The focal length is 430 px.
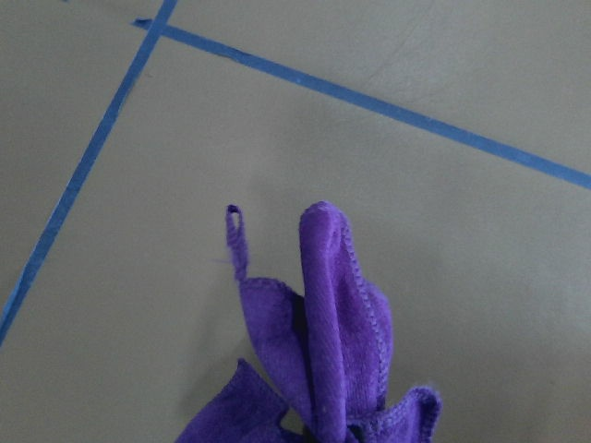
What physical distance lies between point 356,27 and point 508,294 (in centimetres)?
21.7

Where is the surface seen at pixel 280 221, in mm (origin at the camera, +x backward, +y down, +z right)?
(-288, 1, -11)

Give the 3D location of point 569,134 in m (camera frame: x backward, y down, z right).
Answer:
(-0.302, -0.061, 0.193)

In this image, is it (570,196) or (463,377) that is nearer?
(463,377)

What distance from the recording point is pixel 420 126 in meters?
0.30

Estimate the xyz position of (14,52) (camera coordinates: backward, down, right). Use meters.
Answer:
(-0.310, -0.123, -0.206)

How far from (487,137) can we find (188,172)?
210 mm

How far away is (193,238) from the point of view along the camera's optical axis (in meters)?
0.28

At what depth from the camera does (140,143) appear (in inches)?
11.69

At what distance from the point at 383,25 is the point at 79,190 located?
0.812 ft

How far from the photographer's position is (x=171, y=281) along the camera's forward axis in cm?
27.9

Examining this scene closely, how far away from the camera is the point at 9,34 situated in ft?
1.02

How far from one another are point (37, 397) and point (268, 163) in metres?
0.21

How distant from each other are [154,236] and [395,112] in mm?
188

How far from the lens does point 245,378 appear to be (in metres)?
0.26

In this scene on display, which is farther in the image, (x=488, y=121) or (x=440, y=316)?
(x=488, y=121)

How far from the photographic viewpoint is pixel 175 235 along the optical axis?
28.5 cm

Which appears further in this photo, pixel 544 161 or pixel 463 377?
pixel 544 161

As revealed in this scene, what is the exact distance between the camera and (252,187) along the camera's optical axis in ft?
0.96

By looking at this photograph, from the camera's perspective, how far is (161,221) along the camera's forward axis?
28.6cm

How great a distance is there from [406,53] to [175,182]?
0.19 m
